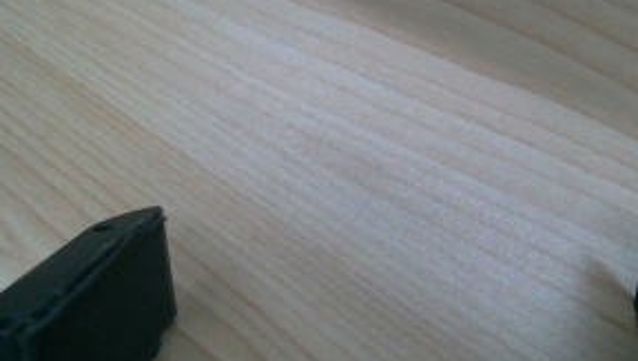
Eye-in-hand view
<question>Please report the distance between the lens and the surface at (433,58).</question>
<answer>approx. 122 millimetres</answer>
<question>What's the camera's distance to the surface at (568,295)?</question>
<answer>approx. 91 millimetres</answer>
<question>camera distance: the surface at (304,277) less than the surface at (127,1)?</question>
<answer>yes</answer>
